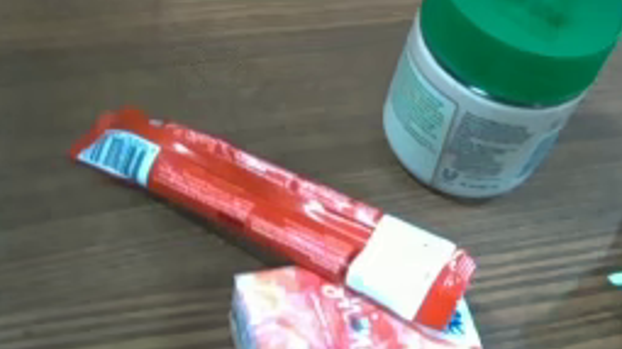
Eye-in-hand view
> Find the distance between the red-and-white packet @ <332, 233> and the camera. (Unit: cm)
25.6
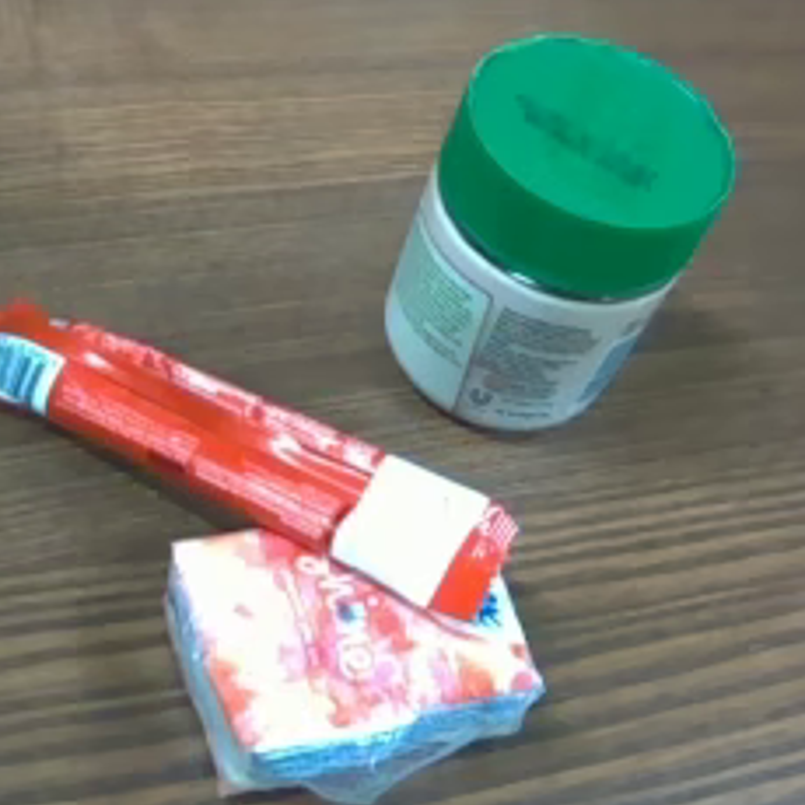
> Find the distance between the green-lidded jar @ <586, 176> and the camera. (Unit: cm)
25.4
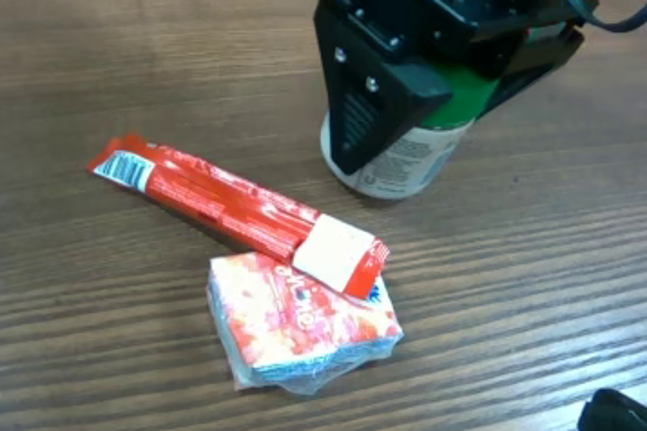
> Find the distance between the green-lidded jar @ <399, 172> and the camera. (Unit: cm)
29.1
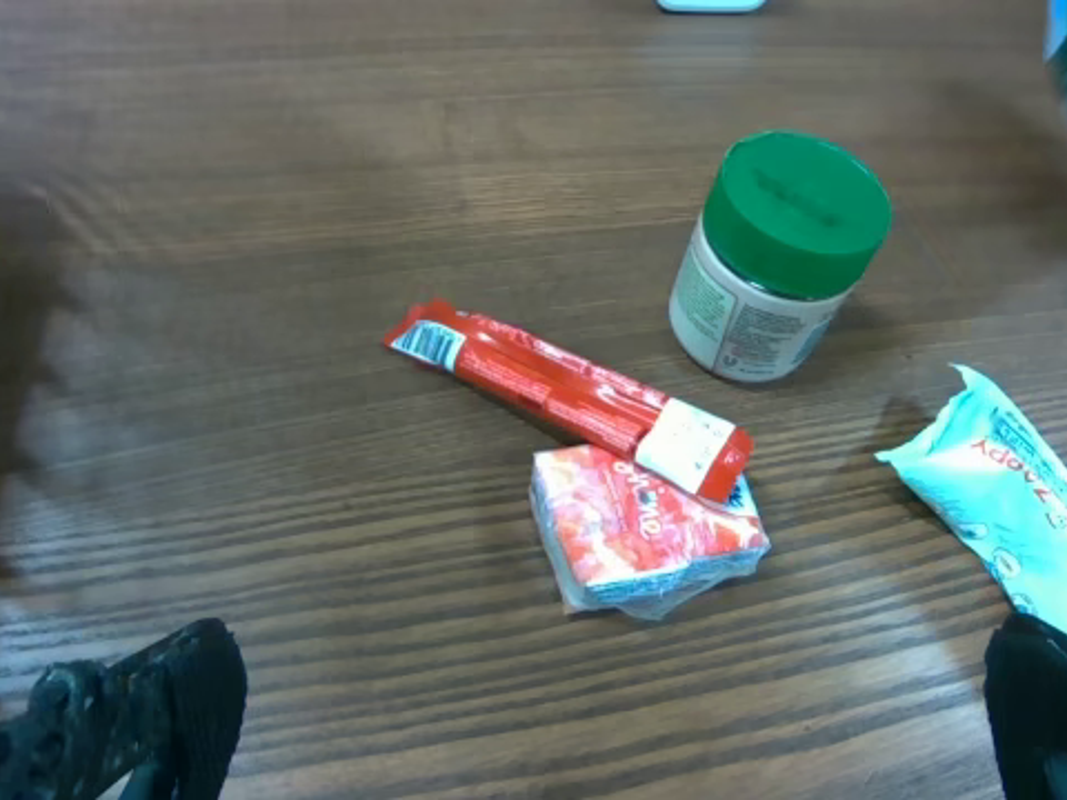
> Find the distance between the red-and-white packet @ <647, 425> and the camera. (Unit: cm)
25.2
